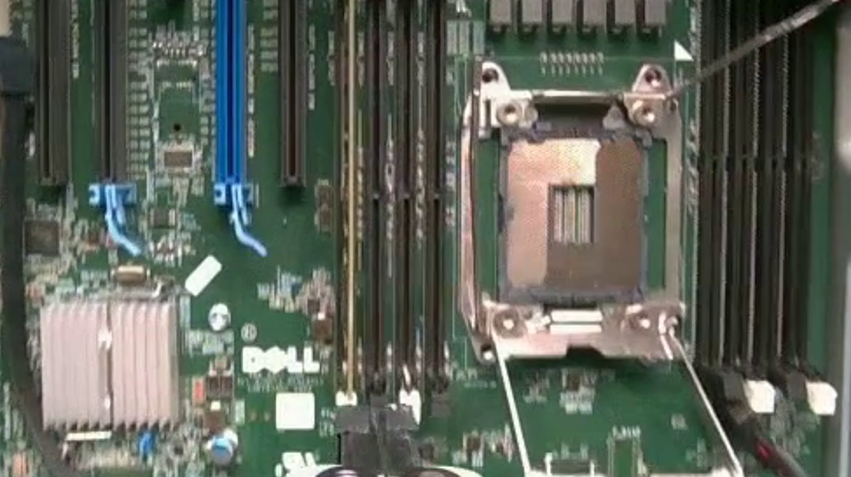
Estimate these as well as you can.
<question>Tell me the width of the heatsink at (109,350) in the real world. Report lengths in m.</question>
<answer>0.045 m</answer>
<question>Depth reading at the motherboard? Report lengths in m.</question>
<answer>0.236 m</answer>
